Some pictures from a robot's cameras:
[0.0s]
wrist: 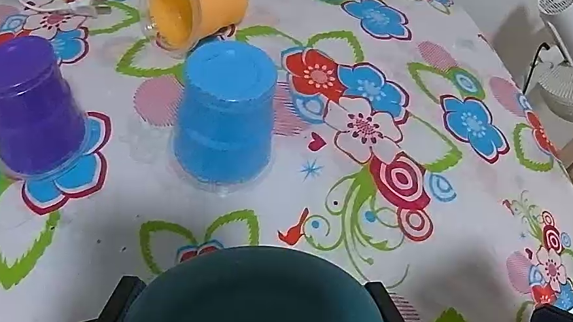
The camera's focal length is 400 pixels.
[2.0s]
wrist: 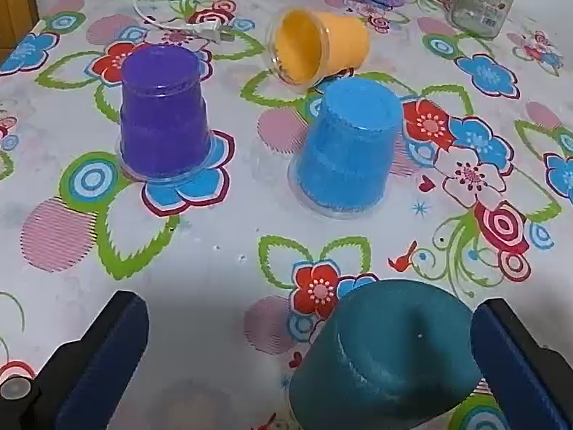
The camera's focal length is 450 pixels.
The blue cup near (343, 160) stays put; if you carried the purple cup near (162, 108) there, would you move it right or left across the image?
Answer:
right
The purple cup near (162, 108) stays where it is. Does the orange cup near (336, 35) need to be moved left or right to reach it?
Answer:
left
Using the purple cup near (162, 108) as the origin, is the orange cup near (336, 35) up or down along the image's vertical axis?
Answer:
up
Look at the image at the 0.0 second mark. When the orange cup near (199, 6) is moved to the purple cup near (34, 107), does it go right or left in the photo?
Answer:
left
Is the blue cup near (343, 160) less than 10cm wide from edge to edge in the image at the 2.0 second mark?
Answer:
yes
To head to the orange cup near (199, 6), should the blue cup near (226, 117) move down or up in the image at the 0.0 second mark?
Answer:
up
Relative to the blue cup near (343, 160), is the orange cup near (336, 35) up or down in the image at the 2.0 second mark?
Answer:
up
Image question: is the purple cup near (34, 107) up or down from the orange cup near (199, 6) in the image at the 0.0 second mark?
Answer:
down
